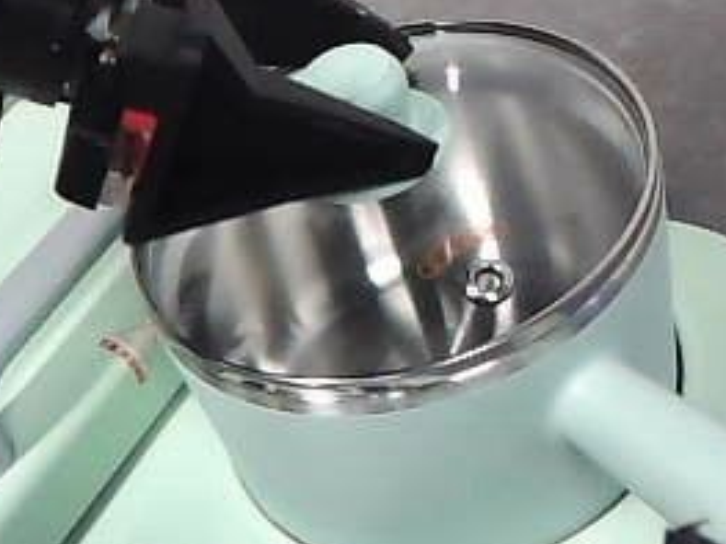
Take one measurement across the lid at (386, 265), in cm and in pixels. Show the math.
Real size ≈ 14.4 cm
Edges: (229, 391), (622, 78)
Size in pixels = √((622 − 229)² + (391 − 78)²) = 502 px
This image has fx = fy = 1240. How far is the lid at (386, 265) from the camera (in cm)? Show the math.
Distance = focal length × real size / size in pixels = 1240 × 14.4 / 502 = 35.6 cm
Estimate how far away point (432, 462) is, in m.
0.333
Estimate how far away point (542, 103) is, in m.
0.375
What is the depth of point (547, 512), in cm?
35.4
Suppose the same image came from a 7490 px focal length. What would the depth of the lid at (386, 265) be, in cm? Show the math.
Distance = focal length × real size / size in pixels = 7490 × 14.4 / 502 = 214.9 cm
